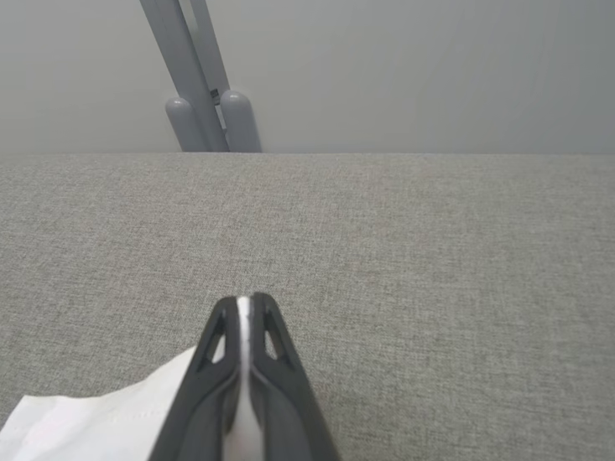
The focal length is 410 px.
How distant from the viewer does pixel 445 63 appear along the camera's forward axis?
0.46 m

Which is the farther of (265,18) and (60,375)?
(265,18)

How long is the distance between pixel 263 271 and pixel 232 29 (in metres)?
0.37

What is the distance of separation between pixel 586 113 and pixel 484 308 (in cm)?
40.3

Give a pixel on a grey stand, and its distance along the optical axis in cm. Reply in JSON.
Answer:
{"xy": [199, 105], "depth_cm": 54.7}

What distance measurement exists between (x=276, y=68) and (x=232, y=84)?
6.2cm

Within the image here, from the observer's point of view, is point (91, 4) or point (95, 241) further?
point (91, 4)

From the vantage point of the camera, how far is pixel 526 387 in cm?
14.4

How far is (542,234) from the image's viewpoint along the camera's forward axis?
19.2 cm

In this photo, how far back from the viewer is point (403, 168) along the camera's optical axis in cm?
23.4

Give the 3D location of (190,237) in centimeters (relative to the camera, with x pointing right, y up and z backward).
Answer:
(-6.0, -0.3, -20.6)

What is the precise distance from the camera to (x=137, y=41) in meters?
0.48

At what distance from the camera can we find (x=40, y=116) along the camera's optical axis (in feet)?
1.96

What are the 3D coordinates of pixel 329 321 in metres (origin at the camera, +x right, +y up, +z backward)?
(0.008, -0.036, -0.166)

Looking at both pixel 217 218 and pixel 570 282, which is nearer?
pixel 570 282

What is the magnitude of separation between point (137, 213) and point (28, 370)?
0.10 m

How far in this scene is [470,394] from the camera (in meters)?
0.14

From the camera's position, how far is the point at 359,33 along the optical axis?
0.45 m
